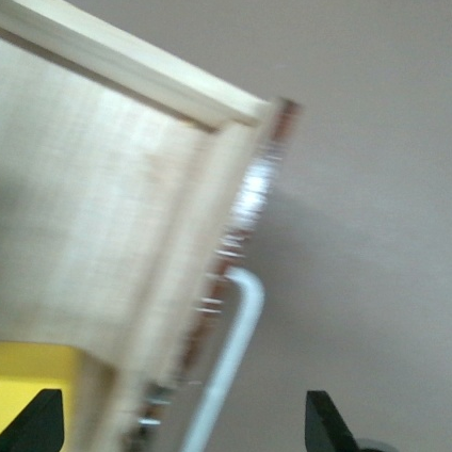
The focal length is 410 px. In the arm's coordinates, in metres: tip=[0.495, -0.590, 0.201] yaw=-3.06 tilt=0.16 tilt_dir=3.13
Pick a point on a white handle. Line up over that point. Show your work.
White handle: at (223, 384)
Where the gripper would land: (174, 364)
Error right in the picture ≈ 0.052 m
Error up in the picture ≈ -0.077 m
Picture right, in the arm's axes = (cos(yaw), sin(yaw)) = (cos(-3.06), sin(-3.06)) = (-0.997, -0.082)
Picture up, in the arm's axes = (-sin(yaw), cos(yaw)) = (0.082, -0.997)
Move = error right × picture right + error up × picture up = 0.052 × (-0.997, -0.082) + (-0.077) × (0.082, -0.997) = (-0.058, 0.073) m
New position = tip + move = (0.495, -0.590) + (-0.058, 0.073) = (0.437, -0.517) m
Length of the move = √((-0.058)² + 0.073²) = 0.093 m
Lined up before moving (within 0.02 m)? 0.093 ≥ 0.02, so no
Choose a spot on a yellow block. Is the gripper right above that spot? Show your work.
Yellow block: at (10, 406)
Where the gripper would land: (174, 364)
Error right in the picture ≈ -0.091 m
Error up in the picture ≈ -0.026 m
Picture right, in the arm's axes = (cos(yaw), sin(yaw)) = (cos(-3.06), sin(-3.06)) = (-0.997, -0.082)
Picture up, in the arm's axes = (-sin(yaw), cos(yaw)) = (0.082, -0.997)
Move = error right × picture right + error up × picture up = -0.091 × (-0.997, -0.082) + (-0.026) × (0.082, -0.997) = (0.089, 0.033) m
New position = tip + move = (0.495, -0.590) + (0.089, 0.033) = (0.584, -0.557) m
Length of the move = √(0.089² + 0.033²) = 0.095 m
Lined up (within 0.02 m)? 0.095 ≥ 0.02, so no
